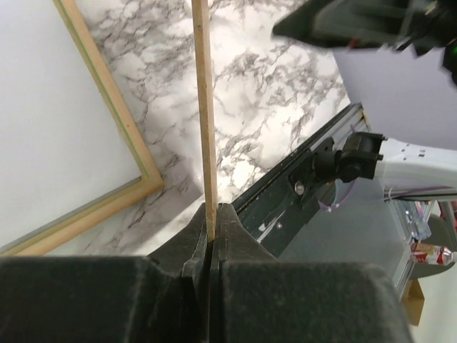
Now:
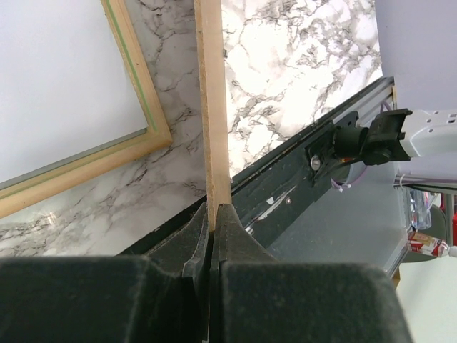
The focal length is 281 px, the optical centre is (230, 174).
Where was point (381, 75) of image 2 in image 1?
[349, 102]
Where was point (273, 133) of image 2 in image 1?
[255, 167]
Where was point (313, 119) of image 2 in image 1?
[291, 149]
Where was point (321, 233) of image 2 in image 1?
[318, 253]
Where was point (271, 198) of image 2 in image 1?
[262, 225]
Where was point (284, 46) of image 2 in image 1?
[253, 92]
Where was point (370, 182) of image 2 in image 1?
[358, 200]
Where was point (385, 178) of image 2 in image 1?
[373, 194]
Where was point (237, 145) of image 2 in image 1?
[223, 181]
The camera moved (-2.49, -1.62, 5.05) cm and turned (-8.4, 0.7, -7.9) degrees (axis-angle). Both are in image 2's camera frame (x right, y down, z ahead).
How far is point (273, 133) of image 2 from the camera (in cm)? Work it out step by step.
Match in image 1: (255, 167)
Lens distortion: small
Corrected for the turn = (255, 167) rotated by (8.4, -0.7, 7.9) degrees = (255, 129)
Parallax in x = 255 − 273 = -18 px
Pixels from centre = 255 − 230 = 25 px
Depth = (focal length × move right − pixels from centre × move ahead) / parallax = (281 × (-2.49) − 25 × 5.05) / (-18) = (-699.69 − 126.25) / (-18) = -825.94 / (-18) = 45.9 cm
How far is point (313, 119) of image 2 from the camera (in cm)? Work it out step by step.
Match in image 1: (291, 149)
Lens distortion: small
Corrected for the turn = (291, 149) rotated by (8.4, -0.7, 7.9) degrees = (294, 116)
Parallax in x = 294 − 313 = -19 px
Pixels from centre = 294 − 230 = 64 px
Depth = (focal length × move right − pixels from centre × move ahead) / parallax = (281 × (-2.49) − 64 × 5.05) / (-19) = (-699.69 − 323.2) / (-19) = -1022.89 / (-19) = 53.8 cm
